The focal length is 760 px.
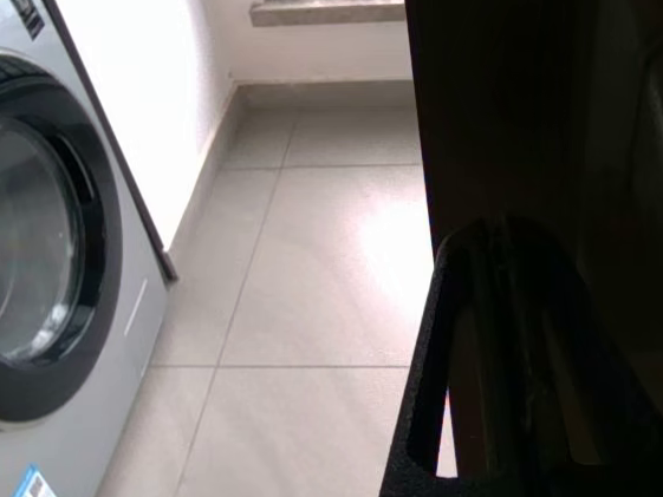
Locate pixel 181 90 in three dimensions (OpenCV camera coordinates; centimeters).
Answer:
(-33.9, -36.3, 181.9)

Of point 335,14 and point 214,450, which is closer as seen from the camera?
point 214,450

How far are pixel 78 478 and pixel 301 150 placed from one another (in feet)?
3.47

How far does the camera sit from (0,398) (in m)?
1.06

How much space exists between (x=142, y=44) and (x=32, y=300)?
0.68 meters

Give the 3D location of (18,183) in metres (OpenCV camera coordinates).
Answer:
(-0.442, -0.092, 1.161)

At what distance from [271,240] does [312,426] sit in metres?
0.55

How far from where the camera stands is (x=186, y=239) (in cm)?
181.3

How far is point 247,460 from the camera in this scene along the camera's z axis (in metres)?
1.38

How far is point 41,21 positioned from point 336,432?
2.710 ft

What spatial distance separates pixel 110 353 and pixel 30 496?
0.944 ft

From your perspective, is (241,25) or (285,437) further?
(241,25)

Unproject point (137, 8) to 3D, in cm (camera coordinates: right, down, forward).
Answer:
(-38.6, -48.4, 161.4)

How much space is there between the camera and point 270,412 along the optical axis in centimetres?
145.8

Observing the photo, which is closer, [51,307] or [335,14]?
[51,307]

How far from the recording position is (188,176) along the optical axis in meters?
1.84

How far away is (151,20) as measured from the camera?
1679mm

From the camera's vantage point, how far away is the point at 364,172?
1965 millimetres

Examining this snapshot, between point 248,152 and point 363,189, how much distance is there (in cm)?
34.8

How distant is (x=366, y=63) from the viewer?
6.991 feet

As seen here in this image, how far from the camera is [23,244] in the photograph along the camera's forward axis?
1164mm
